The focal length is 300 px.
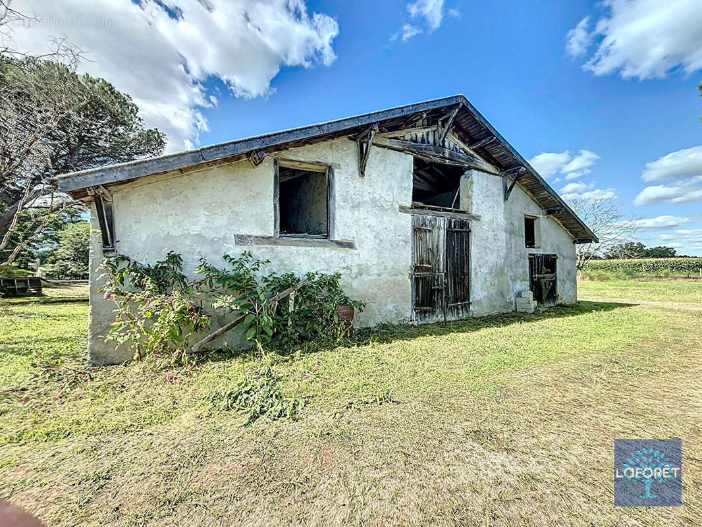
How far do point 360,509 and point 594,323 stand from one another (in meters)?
7.90

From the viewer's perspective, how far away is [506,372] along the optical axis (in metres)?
3.80

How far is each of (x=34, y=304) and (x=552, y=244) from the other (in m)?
17.6

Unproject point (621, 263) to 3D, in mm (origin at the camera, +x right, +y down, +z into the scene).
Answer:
(25439, -31, 27922)

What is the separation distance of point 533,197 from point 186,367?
406 inches

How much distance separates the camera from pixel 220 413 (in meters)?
2.74

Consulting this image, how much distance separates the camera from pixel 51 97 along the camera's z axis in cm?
793

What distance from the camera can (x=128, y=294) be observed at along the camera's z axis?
3.87 meters

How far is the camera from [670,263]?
1053 inches

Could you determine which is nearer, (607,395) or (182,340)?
(607,395)

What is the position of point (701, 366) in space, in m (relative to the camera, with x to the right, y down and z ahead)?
(4.76, 1.40, 4.04)

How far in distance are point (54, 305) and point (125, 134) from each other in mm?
6337

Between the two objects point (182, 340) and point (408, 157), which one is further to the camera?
point (408, 157)

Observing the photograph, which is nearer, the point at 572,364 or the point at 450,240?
the point at 572,364

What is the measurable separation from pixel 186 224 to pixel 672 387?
6523mm

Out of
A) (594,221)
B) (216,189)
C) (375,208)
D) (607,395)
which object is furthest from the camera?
(594,221)

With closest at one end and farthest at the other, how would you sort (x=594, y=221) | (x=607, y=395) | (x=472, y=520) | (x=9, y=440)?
(x=472, y=520)
(x=9, y=440)
(x=607, y=395)
(x=594, y=221)

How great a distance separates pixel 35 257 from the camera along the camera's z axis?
18.2 m

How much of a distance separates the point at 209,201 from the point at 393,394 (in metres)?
3.88

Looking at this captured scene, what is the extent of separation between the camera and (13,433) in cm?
242

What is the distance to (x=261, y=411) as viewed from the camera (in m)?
2.79

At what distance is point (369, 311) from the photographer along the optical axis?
616 centimetres

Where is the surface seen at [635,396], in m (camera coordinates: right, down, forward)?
(2.96, 1.39, 3.10)
